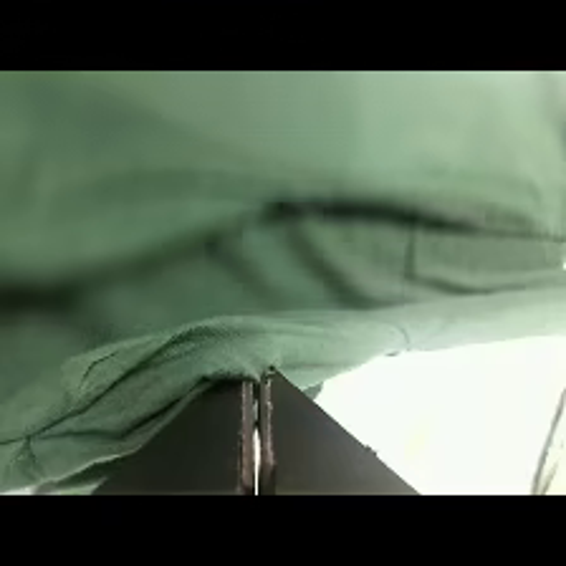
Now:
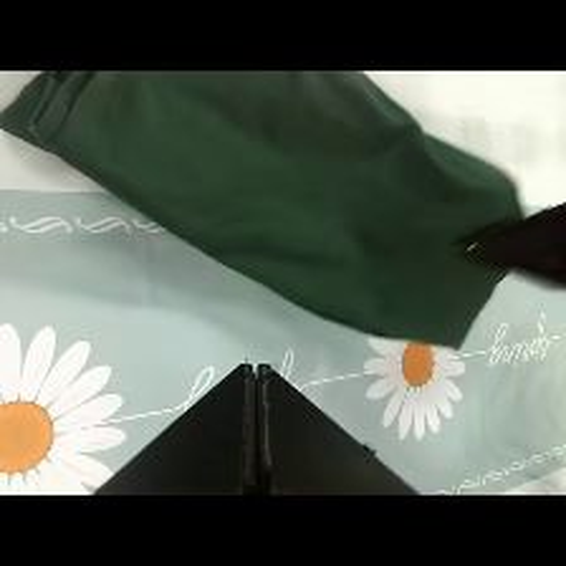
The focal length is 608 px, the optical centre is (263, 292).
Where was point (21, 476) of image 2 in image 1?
out of view
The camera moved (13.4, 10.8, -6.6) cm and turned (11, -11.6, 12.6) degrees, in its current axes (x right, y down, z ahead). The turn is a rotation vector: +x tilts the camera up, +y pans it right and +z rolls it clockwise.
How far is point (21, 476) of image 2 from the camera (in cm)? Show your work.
In image 1: out of view, so can't triangulate
Depth ~ 32.4 cm
